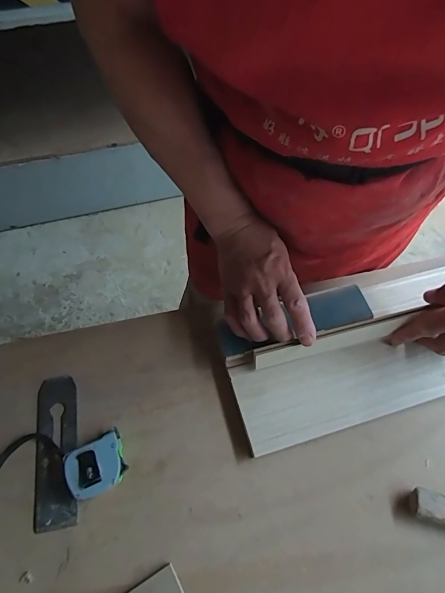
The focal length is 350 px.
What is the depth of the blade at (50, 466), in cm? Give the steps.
Edges: (55, 377), (55, 530)
Physical span: about 17.9 cm
Span in pixels = 530 - 377 = 153 px
Depth = focal length * physical span / span in pixels = 350 * 17.9 / 153 = 40.9 cm
